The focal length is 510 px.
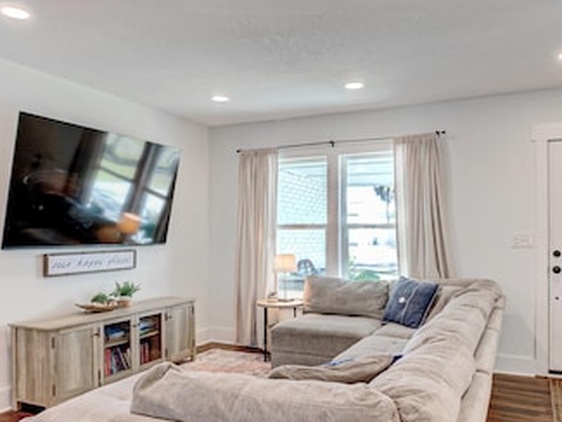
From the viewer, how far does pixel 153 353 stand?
14.9 ft

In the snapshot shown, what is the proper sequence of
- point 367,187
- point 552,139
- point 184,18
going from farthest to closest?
1. point 367,187
2. point 552,139
3. point 184,18

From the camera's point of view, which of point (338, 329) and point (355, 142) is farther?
point (355, 142)

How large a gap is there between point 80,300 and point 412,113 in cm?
351

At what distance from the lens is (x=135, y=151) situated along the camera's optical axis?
15.1 feet

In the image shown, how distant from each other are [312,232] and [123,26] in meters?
2.96

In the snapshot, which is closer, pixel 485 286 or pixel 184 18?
pixel 184 18

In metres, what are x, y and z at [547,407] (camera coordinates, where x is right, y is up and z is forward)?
(1.95, -1.44, 3.58)

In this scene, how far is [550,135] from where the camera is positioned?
4406 mm

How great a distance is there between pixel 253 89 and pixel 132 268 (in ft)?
6.68

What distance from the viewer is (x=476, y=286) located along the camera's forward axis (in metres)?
4.20

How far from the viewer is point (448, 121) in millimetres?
4817

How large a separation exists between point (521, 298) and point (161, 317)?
10.6 ft

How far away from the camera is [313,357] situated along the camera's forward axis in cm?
415

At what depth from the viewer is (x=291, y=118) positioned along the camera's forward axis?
5.55m

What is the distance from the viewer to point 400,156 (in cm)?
498

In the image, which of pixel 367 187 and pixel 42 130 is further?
pixel 367 187

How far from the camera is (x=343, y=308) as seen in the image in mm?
4694

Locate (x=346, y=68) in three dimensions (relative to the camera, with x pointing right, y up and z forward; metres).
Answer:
(0.50, 1.06, 3.86)

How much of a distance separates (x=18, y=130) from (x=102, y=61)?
30.2 inches

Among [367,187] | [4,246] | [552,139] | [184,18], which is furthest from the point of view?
[367,187]

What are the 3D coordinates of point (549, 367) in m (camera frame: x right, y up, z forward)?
(2.36, -1.38, 4.32)

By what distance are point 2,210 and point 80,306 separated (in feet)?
3.12
